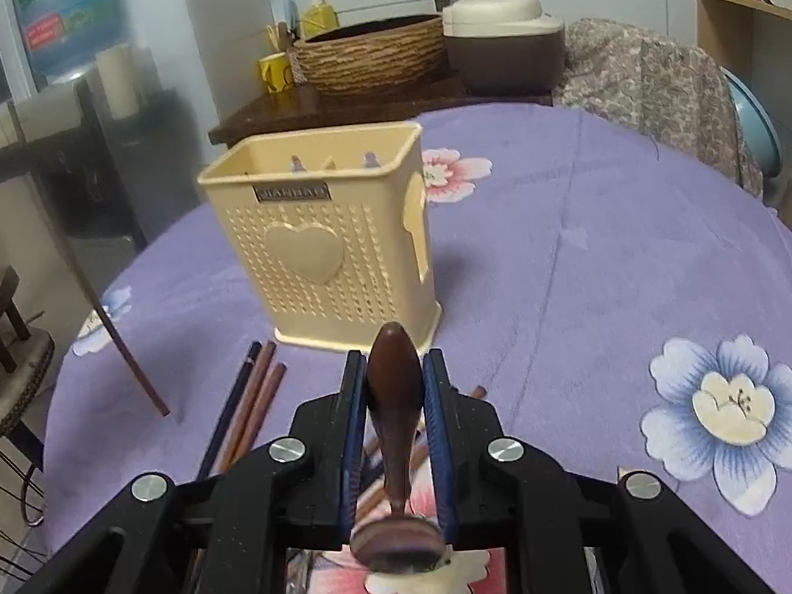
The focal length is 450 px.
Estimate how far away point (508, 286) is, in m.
0.37
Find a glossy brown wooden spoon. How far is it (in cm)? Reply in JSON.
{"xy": [393, 437], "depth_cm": 11.3}
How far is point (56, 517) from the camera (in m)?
0.23
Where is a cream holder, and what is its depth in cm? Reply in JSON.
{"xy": [334, 246], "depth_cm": 27.9}
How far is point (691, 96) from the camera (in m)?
0.70
